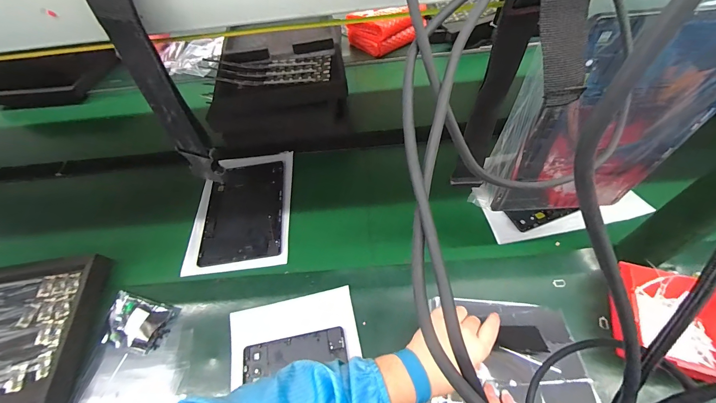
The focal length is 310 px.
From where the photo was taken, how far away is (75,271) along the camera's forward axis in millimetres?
548

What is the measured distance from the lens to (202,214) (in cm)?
62.4

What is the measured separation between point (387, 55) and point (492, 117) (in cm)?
74.3

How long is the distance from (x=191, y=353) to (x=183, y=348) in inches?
0.59

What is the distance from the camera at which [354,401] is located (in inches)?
12.74

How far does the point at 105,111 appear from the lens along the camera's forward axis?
106.1 centimetres

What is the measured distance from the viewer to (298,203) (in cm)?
63.3

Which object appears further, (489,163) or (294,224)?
(294,224)

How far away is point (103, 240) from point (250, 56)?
21.66 inches

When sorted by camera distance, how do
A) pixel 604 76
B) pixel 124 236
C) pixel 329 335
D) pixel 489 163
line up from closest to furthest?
pixel 604 76
pixel 489 163
pixel 329 335
pixel 124 236

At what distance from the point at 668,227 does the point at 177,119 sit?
60.1 cm

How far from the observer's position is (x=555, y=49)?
0.589 feet

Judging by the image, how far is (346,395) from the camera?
33.3cm

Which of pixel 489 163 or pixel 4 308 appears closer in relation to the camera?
pixel 489 163

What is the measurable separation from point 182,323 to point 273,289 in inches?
5.96

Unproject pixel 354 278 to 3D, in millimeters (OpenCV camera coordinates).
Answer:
(-5, 130, 525)

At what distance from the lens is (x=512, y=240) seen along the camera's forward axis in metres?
0.55

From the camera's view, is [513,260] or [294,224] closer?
[513,260]

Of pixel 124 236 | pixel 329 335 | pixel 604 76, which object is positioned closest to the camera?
pixel 604 76

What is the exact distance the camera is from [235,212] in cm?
62.9

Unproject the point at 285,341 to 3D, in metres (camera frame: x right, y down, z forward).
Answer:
(-0.112, 0.216, 0.476)

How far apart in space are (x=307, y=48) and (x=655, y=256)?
799 mm

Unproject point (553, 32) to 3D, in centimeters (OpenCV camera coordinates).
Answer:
(11.2, -9.7, 17.7)
